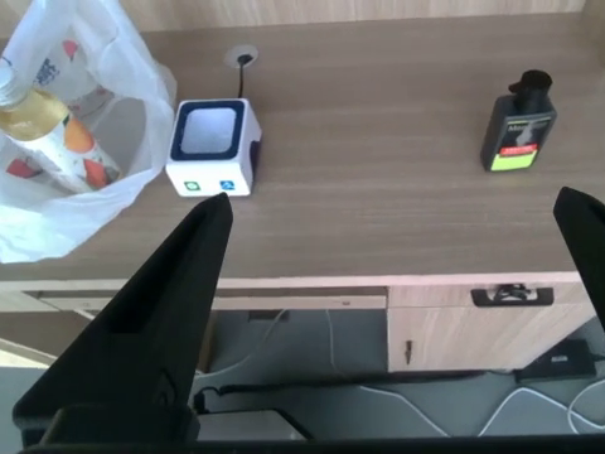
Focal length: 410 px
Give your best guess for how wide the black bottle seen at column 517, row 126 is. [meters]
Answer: around 0.068 meters
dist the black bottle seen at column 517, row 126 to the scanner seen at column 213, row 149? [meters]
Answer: around 0.352 meters
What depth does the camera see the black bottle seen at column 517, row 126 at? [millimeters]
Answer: around 450 millimeters
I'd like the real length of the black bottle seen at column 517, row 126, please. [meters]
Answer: around 0.127 meters
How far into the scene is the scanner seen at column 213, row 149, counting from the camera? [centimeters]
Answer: around 49.6 centimeters
